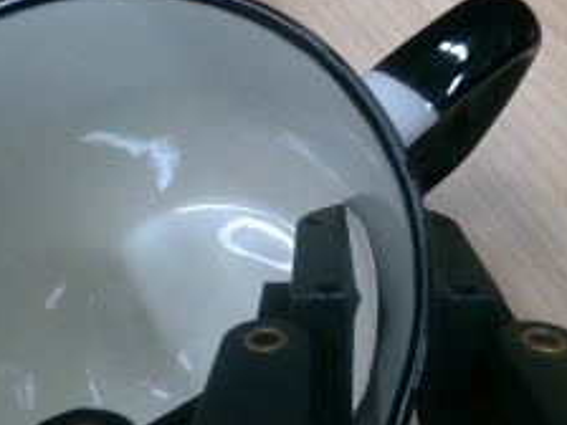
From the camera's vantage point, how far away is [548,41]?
0.176 m

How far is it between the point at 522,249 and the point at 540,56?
6.5cm

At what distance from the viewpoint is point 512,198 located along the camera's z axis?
162 millimetres

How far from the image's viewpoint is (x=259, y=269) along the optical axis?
0.474 feet

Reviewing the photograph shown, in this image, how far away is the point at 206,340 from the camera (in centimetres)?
14.4

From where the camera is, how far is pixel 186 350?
0.473 feet

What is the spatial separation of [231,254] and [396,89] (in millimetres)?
75

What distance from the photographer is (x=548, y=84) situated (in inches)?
6.75

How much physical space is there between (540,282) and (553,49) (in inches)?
3.04

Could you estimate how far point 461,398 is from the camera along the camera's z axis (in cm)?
7.3

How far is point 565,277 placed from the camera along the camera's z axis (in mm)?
154

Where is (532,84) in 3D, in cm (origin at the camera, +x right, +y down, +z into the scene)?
(8.0, -4.1, 17.2)

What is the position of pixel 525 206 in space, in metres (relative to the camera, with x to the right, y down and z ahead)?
(0.073, -0.002, 0.161)

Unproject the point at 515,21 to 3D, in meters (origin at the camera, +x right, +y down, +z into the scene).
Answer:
(0.041, -0.034, 0.096)

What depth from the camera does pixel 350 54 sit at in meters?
0.182
